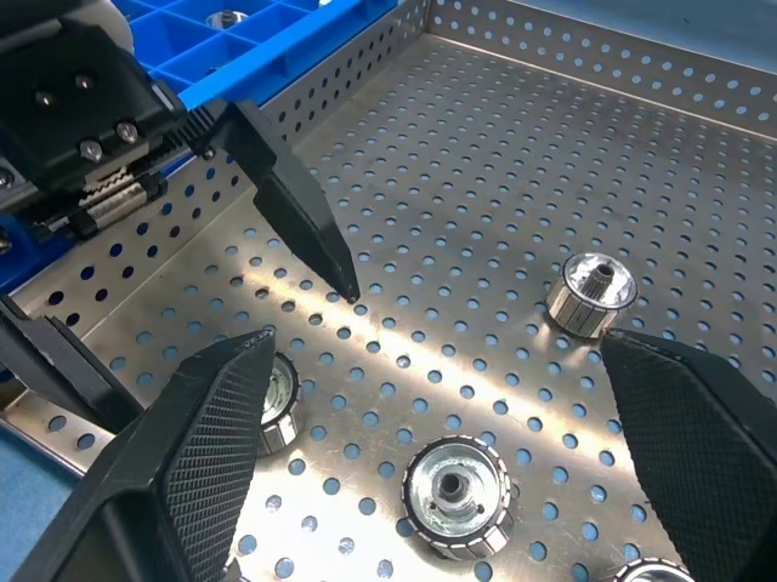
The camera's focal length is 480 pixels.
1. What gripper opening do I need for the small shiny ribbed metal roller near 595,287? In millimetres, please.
47 millimetres
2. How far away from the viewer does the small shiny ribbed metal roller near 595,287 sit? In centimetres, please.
25.1 centimetres
